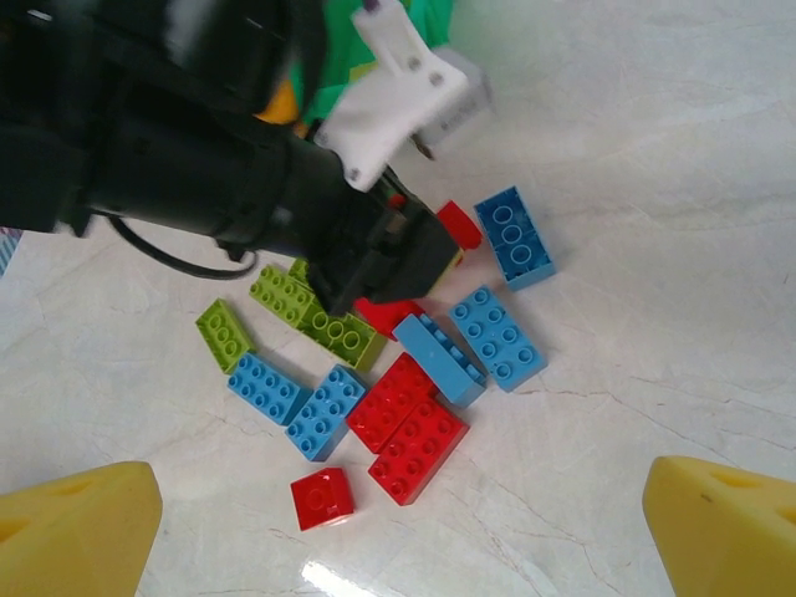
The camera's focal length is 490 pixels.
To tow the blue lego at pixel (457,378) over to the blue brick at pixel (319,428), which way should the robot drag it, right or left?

left

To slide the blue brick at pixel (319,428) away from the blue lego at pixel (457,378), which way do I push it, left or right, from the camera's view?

left

